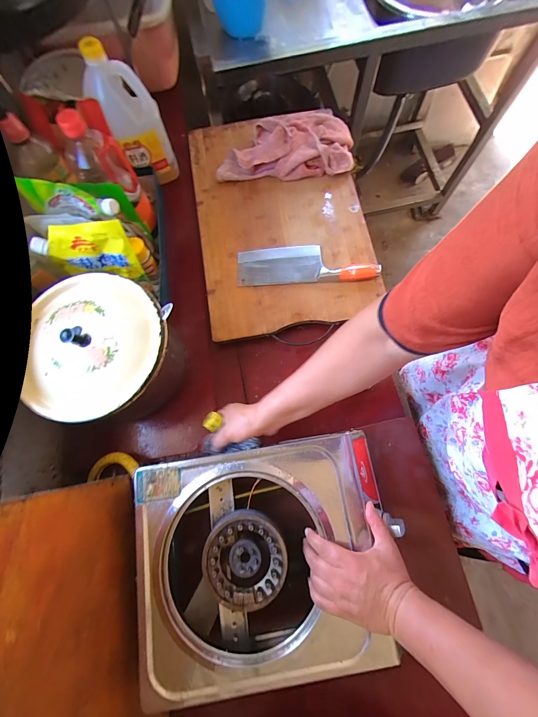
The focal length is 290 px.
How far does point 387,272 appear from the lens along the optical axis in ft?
4.351

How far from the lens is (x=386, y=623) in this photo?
1.166ft

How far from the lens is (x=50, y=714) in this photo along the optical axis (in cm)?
29.2

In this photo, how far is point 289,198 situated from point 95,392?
0.557 metres

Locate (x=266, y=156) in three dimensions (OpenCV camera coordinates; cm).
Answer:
(-0.6, -43.1, 62.8)

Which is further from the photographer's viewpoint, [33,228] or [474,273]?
[33,228]

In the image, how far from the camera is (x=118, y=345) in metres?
0.426

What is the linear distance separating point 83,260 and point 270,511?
0.518 metres

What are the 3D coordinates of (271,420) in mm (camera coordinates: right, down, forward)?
(4, 95, 447)

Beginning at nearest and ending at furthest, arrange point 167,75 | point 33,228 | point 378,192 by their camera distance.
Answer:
point 33,228 → point 167,75 → point 378,192

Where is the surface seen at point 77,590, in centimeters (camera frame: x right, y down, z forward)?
(-23.0, 27.9, 35.3)

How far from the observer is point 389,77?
0.823 meters

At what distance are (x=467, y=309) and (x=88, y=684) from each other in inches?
22.55

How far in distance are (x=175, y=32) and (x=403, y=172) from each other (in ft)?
3.554

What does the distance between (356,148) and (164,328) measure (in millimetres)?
1238

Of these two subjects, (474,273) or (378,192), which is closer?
(474,273)

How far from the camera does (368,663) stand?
371mm

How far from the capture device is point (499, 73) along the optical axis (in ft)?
3.823

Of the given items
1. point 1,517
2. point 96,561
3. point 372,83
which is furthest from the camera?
point 372,83

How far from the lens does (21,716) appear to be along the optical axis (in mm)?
270

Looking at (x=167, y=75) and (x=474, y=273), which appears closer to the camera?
(x=474, y=273)

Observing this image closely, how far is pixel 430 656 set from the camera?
0.300 m

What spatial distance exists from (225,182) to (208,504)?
2.193ft
